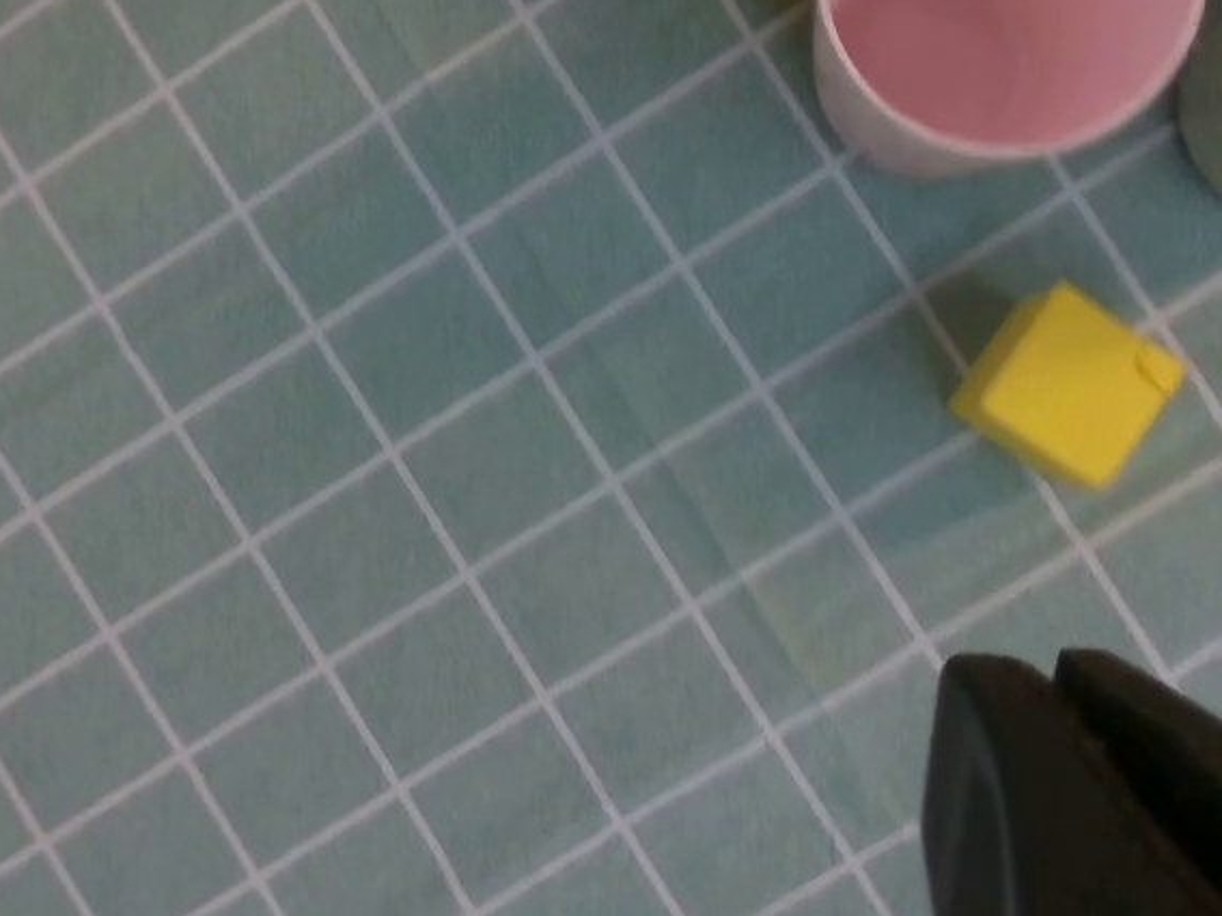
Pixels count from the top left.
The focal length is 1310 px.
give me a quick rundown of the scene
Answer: A blue-green cloth with a white grid pattern fills most of the view. A yellow block sits on the right, with a pink cup-like container above it at the top edge and part of a dull green object in the corner. Dark gripper fingers show at the bottom right.
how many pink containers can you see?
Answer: Just one.
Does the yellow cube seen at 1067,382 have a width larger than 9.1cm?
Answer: nope
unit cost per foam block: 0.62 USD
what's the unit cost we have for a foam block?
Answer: It's 0.62 USD per block.
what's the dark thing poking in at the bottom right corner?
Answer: It looks like the gripper's own dark fingers, out of focus.
